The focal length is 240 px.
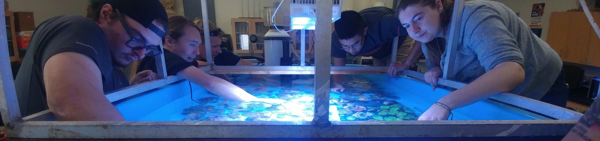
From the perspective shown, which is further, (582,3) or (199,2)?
(199,2)

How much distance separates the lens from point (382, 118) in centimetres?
113

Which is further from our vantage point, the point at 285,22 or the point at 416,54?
the point at 285,22

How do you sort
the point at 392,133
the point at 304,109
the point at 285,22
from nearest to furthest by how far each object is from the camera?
the point at 392,133, the point at 304,109, the point at 285,22

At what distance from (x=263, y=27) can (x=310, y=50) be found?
1.62 metres

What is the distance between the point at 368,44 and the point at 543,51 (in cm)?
97

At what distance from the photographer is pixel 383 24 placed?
169 centimetres

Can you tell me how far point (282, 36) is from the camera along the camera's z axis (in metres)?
2.20

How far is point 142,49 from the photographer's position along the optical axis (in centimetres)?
102

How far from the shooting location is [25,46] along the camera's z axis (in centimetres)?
291

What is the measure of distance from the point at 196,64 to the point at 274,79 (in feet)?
2.32

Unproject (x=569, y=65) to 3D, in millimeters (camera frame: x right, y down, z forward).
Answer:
(4042, -82, 3660)

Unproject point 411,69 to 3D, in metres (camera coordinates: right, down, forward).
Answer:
(1.21, -0.01, 2.64)

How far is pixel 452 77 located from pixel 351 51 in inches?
31.0

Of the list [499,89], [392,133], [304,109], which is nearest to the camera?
[392,133]

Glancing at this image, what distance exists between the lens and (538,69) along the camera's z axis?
1.04 meters

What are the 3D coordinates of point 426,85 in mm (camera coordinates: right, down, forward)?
(715, 84, 1381)

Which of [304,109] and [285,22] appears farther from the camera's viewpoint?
[285,22]

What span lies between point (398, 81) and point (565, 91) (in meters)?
0.80

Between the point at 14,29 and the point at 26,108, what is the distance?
3.17 m

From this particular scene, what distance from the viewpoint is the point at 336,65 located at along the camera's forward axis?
7.30 ft

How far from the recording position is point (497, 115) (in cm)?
88

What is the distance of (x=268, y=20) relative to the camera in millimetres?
3848
